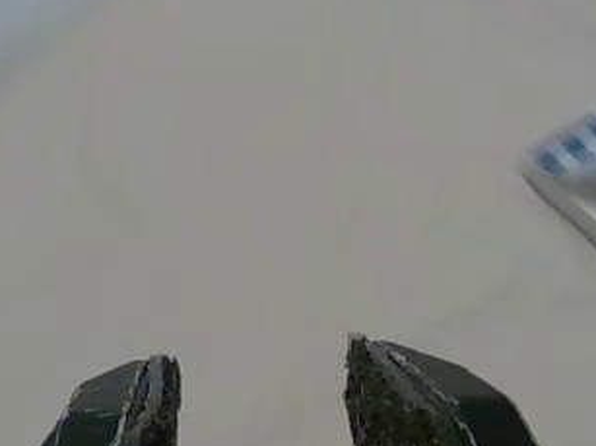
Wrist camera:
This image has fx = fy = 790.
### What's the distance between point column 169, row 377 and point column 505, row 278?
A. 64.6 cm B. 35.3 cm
B

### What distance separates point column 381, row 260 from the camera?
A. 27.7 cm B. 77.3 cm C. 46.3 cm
C

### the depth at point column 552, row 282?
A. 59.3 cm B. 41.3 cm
B

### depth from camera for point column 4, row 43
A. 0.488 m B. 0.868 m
B

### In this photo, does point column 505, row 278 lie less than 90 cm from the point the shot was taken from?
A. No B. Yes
B

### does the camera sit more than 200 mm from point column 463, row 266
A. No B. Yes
B

